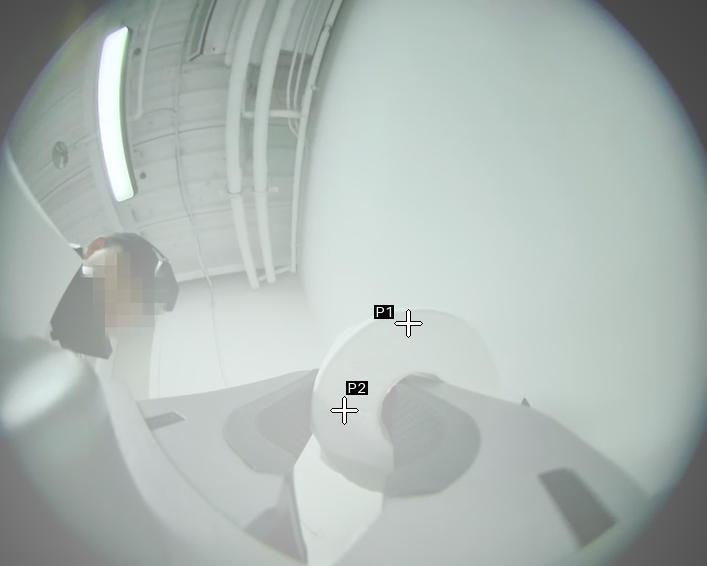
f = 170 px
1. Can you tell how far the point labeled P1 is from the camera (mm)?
61
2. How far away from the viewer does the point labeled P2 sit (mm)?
58
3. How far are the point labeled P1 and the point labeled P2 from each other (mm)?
44
